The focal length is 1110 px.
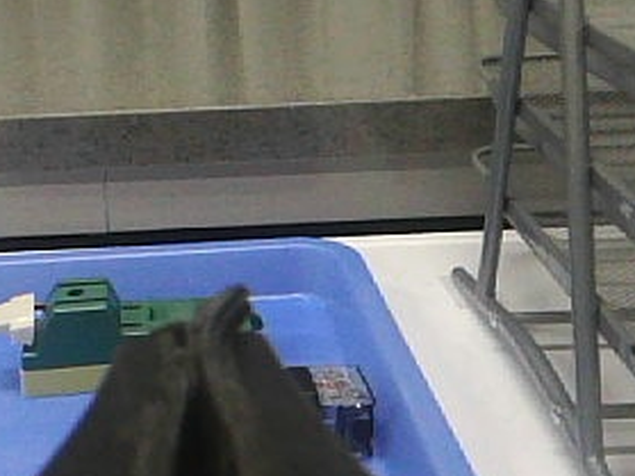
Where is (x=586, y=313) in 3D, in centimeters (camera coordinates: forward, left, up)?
(48.3, -11.0, -3.0)

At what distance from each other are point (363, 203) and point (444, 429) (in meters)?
0.306

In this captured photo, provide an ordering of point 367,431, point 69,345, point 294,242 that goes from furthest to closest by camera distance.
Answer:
point 294,242
point 69,345
point 367,431

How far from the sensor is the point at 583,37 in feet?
1.523

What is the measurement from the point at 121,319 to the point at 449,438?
0.599 feet

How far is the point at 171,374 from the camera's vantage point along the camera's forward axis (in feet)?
0.349

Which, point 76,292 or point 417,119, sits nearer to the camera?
point 76,292

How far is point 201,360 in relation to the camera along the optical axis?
11.1 cm

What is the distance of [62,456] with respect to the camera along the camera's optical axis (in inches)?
3.62

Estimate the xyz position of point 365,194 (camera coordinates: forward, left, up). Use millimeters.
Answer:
(772, -32, 30)

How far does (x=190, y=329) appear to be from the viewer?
0.120 metres

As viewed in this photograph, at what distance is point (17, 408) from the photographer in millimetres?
549

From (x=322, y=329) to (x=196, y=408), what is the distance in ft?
1.737

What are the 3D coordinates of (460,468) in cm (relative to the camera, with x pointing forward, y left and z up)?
(46.1, -5.6, -9.0)

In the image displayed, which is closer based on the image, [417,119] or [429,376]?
[429,376]

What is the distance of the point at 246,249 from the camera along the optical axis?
67.3 centimetres

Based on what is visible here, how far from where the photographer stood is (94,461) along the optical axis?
0.297 feet

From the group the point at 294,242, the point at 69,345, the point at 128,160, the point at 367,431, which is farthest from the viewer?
the point at 128,160

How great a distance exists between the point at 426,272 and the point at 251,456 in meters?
0.625

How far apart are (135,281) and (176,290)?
0.025 m

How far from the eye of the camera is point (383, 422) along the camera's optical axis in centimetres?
52.5

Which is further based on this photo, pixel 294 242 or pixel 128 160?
pixel 128 160
